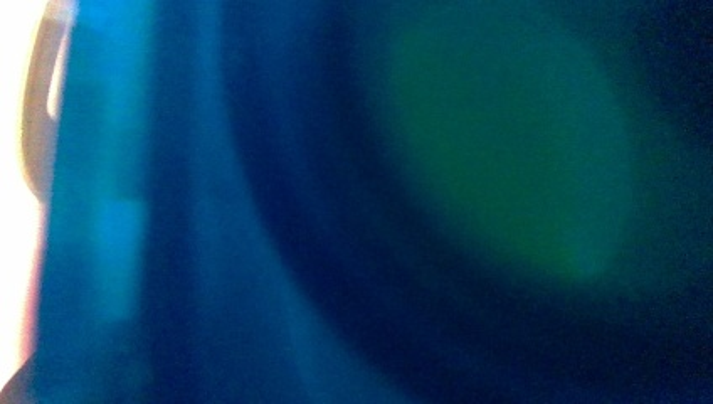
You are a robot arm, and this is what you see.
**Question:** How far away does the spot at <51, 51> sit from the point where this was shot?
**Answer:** 16.5 centimetres

